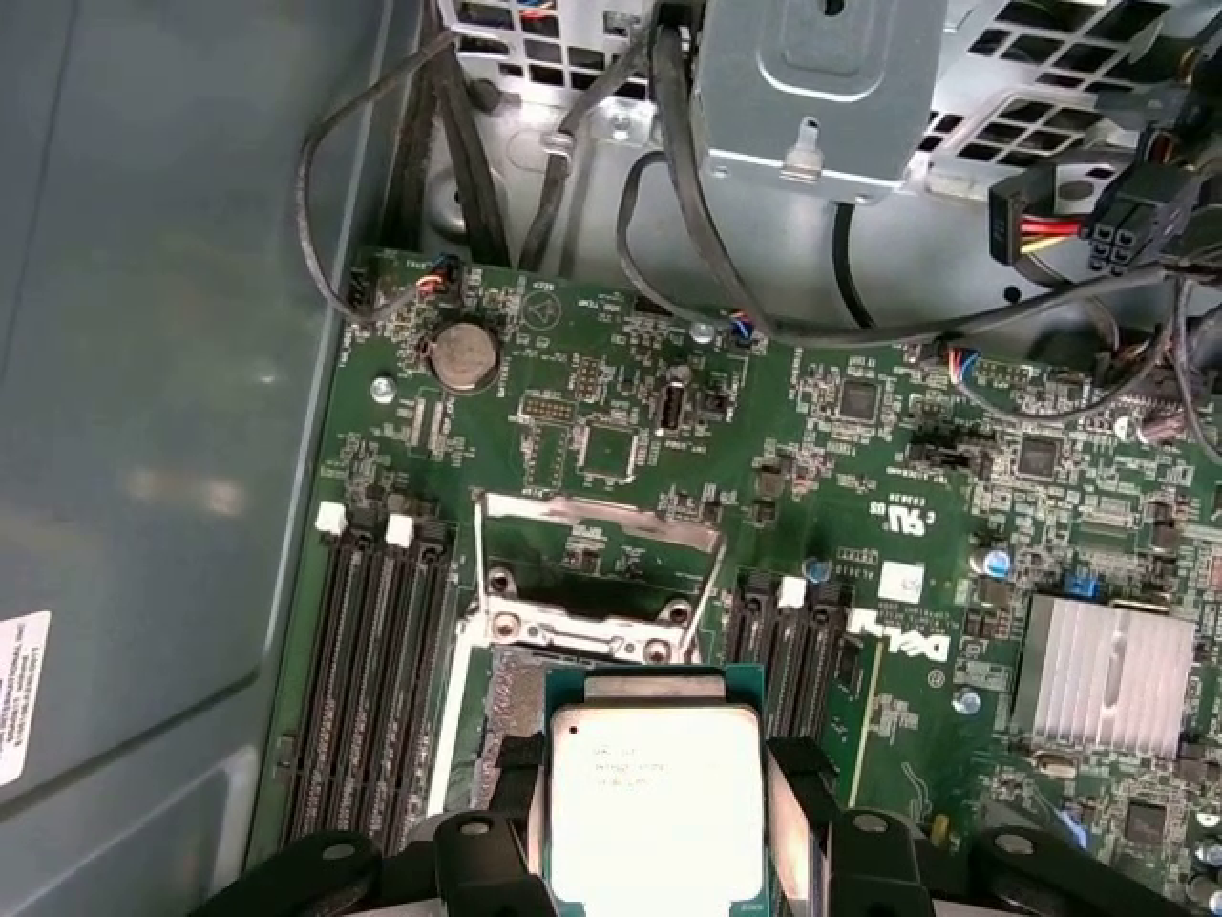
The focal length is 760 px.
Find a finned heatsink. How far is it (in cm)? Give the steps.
Position in the image: (1104, 669)
Opposite edges: (1093, 745), (1115, 607)
Apparent size = √((1115 − 1093)² + (745 − 607)²) = 140 px
Actual size ≈ 4.1 cm
Distance = focal length × actual size ÷ apparent size = 760 × 4.1 ÷ 140 = 22.3 cm
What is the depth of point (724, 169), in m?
0.159
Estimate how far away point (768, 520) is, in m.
0.233
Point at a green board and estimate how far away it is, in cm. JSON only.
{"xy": [787, 453], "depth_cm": 23.4}
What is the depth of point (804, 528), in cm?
23.4
